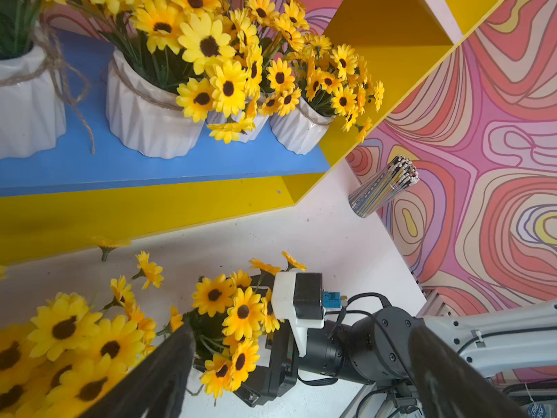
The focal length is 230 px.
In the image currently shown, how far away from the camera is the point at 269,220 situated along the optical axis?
19.62 inches

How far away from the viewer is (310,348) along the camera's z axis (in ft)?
0.860

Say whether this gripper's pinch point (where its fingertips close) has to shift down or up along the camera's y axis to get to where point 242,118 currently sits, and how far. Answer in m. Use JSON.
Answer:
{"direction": "up", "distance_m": 0.123}

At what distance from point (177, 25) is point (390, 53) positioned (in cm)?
31.1

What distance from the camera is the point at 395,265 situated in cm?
65.9

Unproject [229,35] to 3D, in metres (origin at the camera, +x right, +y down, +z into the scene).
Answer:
(-0.038, -0.128, 0.187)

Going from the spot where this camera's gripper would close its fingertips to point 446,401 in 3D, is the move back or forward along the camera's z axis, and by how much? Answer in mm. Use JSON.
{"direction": "back", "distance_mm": 24}

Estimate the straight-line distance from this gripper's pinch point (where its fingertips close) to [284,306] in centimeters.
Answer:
11.7

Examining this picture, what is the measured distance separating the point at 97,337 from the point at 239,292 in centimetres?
9.8

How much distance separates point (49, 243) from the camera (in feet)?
0.991

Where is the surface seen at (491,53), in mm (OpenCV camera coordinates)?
(538, -370, 536)

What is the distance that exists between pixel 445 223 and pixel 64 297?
0.815 m

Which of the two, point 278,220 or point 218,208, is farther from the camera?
point 278,220

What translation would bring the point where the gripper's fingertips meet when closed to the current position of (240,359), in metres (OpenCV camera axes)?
(-0.040, 0.067, 0.103)

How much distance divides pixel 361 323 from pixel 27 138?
1.109 feet

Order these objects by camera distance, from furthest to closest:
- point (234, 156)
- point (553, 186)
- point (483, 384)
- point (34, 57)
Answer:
1. point (553, 186)
2. point (234, 156)
3. point (34, 57)
4. point (483, 384)

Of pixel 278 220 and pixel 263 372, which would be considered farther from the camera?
pixel 278 220

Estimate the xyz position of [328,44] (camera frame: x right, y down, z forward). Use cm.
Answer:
(8.0, -24.4, 35.9)

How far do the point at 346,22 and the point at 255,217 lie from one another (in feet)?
1.211

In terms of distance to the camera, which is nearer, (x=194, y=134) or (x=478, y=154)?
(x=194, y=134)

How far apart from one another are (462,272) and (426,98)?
1.633 feet

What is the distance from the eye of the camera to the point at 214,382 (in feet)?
0.630

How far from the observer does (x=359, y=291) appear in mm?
533

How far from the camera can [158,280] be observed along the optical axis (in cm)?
25.1

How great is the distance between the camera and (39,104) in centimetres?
18.8

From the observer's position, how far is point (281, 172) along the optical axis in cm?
37.7

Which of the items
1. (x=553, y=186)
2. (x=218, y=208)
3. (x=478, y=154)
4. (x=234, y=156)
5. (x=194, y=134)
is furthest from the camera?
(x=478, y=154)
